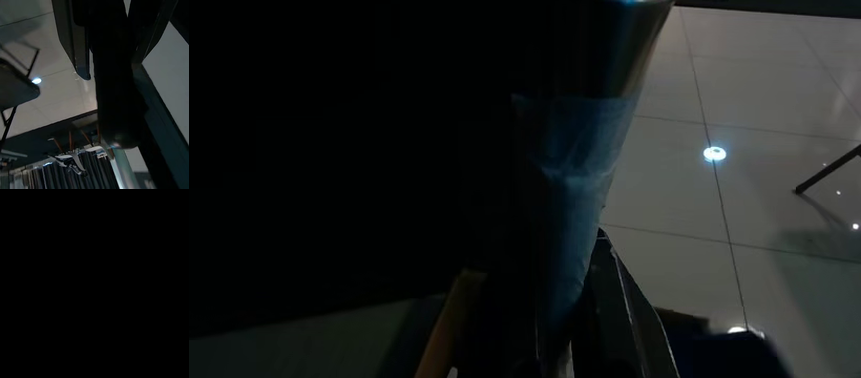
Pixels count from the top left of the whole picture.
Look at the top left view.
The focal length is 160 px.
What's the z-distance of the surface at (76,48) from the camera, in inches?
Around 2.8 in
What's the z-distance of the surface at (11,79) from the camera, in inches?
Around 27.4 in
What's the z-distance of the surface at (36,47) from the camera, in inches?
Around 39.9 in
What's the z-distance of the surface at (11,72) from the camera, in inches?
Around 25.7 in
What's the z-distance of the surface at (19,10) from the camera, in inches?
Around 31.6 in
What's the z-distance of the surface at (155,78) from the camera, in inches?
Around 32.1 in
